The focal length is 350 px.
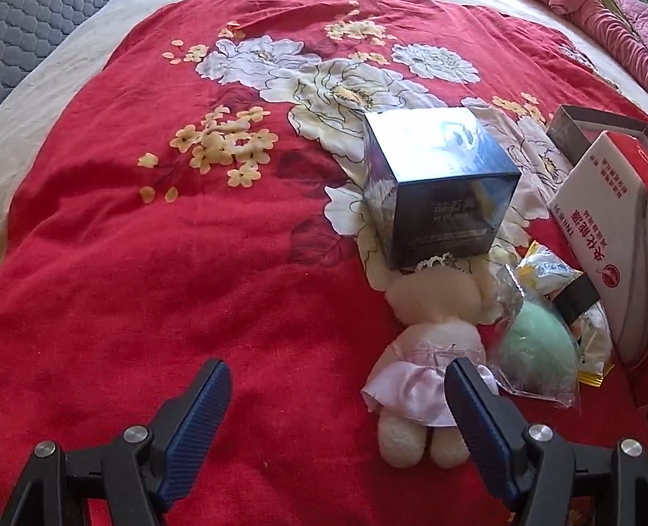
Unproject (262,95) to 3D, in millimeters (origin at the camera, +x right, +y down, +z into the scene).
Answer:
(-61, -163, 305)

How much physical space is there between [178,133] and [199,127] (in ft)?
0.064

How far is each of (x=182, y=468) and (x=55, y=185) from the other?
0.893 feet

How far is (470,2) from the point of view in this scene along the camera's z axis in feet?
1.794

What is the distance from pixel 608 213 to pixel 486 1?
73.6cm

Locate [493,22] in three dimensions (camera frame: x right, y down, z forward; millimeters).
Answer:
(301, -445, 461)

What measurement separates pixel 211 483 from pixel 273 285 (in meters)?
0.116

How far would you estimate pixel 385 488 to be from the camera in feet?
0.463

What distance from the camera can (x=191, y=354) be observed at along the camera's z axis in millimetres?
177

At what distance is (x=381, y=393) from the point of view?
14.8 cm

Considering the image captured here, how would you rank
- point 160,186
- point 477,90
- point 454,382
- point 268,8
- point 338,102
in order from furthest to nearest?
point 268,8
point 477,90
point 338,102
point 160,186
point 454,382

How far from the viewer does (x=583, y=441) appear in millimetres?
143

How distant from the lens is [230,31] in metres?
0.385

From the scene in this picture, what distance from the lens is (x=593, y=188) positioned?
0.181m

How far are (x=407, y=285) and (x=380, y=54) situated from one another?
1.034 feet

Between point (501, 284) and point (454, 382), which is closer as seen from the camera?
point (454, 382)

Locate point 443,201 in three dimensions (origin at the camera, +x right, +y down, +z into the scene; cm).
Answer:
(6.3, -3.3, 17.3)

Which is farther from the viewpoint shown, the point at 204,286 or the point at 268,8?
the point at 268,8

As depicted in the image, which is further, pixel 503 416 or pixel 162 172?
pixel 162 172

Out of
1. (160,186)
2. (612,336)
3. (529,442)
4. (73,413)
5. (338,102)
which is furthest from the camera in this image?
(338,102)

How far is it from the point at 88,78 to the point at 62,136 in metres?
0.181

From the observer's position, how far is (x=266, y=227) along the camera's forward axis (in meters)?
0.215

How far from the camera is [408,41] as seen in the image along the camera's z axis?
390 millimetres
